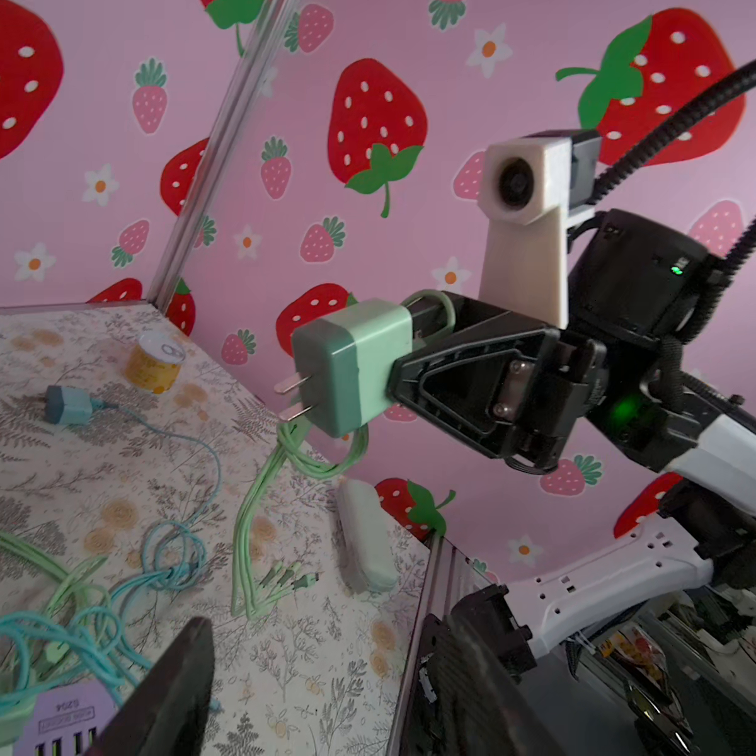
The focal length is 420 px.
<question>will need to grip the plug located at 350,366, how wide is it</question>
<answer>5.1 cm</answer>
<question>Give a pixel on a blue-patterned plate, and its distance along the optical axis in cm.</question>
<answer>can't see any blue-patterned plate</answer>
